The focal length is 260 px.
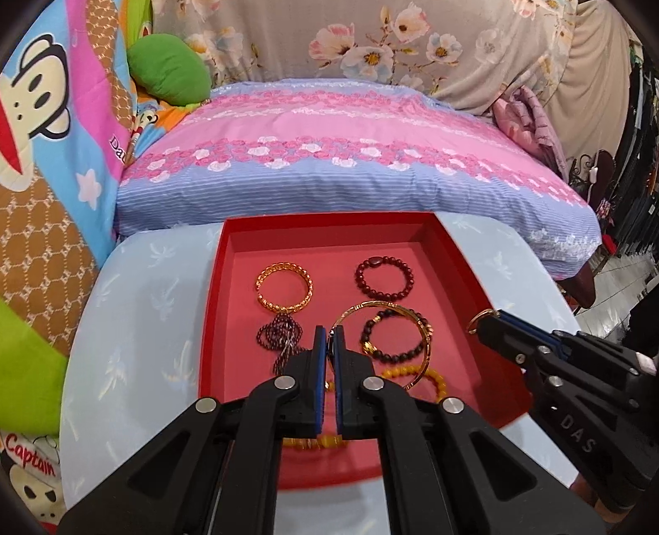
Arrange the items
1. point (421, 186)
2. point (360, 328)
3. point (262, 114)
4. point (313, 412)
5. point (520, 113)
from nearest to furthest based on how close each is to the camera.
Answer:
point (313, 412) → point (360, 328) → point (421, 186) → point (262, 114) → point (520, 113)

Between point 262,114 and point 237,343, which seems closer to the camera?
point 237,343

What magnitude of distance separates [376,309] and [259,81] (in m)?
1.039

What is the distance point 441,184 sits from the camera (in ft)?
1.241

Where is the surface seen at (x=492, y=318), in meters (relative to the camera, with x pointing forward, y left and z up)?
(0.123, -0.093, -0.029)

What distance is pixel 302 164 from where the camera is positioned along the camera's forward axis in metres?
0.363

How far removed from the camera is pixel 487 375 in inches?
7.53

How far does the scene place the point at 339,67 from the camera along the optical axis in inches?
31.95

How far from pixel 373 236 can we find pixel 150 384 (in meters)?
0.284

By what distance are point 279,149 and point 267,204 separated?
0.118 meters

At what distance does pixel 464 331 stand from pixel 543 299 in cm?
16.9

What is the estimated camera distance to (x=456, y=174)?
1.335ft

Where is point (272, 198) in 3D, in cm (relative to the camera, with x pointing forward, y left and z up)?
(35.3, 8.2, 9.9)

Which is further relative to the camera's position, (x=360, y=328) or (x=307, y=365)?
(x=360, y=328)

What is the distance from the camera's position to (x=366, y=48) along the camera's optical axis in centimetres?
73.4

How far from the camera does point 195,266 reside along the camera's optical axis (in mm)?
266

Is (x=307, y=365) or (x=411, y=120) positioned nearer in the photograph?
(x=307, y=365)

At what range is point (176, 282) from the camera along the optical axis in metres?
0.249

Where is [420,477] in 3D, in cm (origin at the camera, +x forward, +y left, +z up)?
(4.1, -2.0, -4.7)

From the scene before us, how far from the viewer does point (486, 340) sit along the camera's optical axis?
12.5cm

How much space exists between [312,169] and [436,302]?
0.811ft

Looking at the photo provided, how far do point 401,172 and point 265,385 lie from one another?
38.1cm

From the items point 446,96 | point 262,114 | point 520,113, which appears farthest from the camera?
point 446,96
